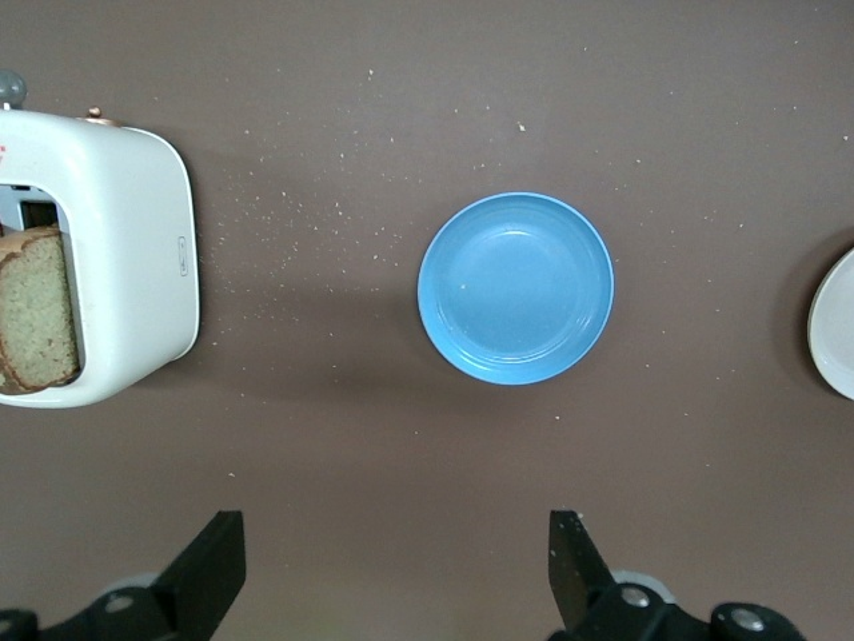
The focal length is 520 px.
Q: For the blue plate at pixel <517, 273>, what's the left/right correction for the gripper in cm? Count right as positive.
A: 9.8
Q: How far above or below the gripper's pointing line is the blue plate at pixel <517, 273> in the wrist camera image in cm? Positive means down.
A: -8.4
Q: Robot, how far forward along the tool axis is the blue plate at pixel <517, 273> from your fingertips in cm?
A: 38.0
Q: You're looking through the wrist camera. How would you move to aim straight at the toaster at pixel <102, 179> in cm? Use signs: + is right and down.
A: -23.1, -15.0
